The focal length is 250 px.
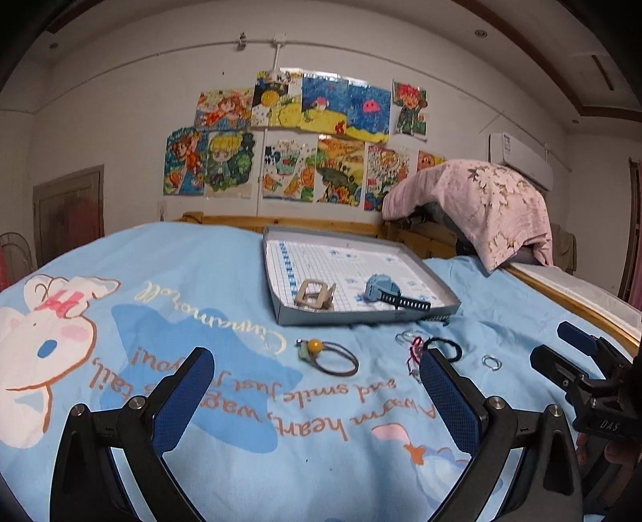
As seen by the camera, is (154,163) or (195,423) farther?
(154,163)

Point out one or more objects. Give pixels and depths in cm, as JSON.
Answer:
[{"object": "yellow bead", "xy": [315, 346], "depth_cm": 27.7}]

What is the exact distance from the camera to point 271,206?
48.39 inches

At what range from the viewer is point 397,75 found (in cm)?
103.8

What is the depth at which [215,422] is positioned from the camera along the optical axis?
163 mm

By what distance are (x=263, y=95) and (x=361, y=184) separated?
729 mm

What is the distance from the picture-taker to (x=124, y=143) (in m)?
0.937

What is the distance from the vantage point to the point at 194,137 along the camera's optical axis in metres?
1.028

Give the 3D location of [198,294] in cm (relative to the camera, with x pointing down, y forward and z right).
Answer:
(1.9, 29.5, -15.4)

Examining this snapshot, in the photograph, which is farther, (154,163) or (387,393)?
(154,163)

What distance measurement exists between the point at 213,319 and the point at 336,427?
18.6 centimetres

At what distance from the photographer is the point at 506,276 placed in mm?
509

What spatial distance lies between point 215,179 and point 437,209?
1.052 meters

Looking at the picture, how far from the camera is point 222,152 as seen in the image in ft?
3.564

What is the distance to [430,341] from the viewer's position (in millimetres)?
324

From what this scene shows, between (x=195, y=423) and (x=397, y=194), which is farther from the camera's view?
(x=397, y=194)

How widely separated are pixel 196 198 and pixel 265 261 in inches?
40.16

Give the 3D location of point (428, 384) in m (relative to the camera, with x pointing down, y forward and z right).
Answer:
(0.047, 0.097, 0.051)
